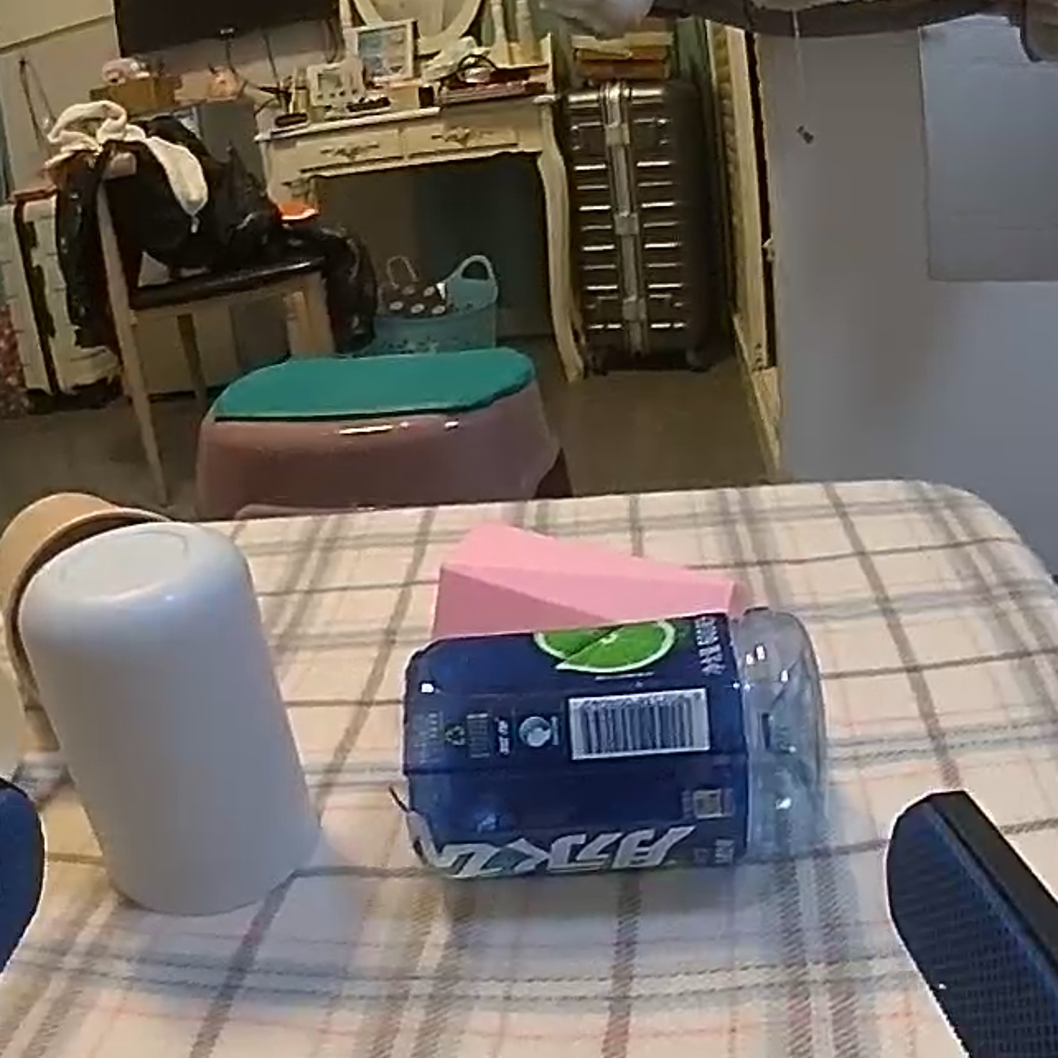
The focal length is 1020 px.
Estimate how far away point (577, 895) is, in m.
0.27
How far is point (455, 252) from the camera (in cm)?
264.4
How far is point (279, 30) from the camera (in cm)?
266.5
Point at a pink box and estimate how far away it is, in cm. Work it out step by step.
Position in the image: (503, 574)
Edges: (439, 582), (689, 568)
Apparent span = sqrt((689 - 439)**2 + (582 - 568)**2) = 250 px
Real span ~ 8.3 cm
Distance = focal length * real span / apparent span = 1020 * 8.3 / 250 = 33.9 cm
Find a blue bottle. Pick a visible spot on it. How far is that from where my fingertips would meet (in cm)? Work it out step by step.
Where the fingertips would meet: at (480, 775), depth ~ 12.9 cm
Blue bottle: at (622, 745), depth ~ 24.6 cm
Forward = object depth - fingertip depth = 24.6 - 12.9 = 11.7 cm
Right of the fingertips ~ 3.6 cm
Down from the fingertips ~ 2.6 cm
Straight-line distance = sqrt(forward**2 + right**2 + down**2) = sqrt(11.7**2 + 3.6**2 + 2.6**2) = 12.5 cm
